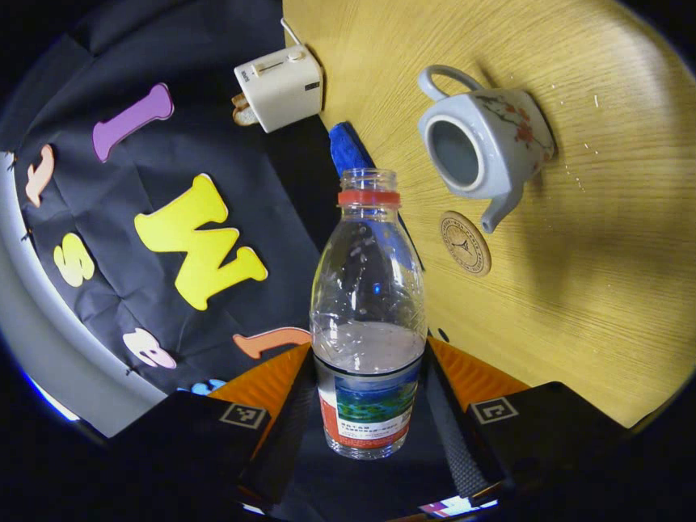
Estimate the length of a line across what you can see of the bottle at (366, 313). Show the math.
Actual span ≈ 5.0 cm
Edge pixels: (310, 318), (423, 309)
Span in the image = sqrt((423 - 310)^2 + (318 - 309)^2) = 113 px
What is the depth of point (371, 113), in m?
0.35
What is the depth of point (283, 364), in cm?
10.4
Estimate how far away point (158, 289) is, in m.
0.57
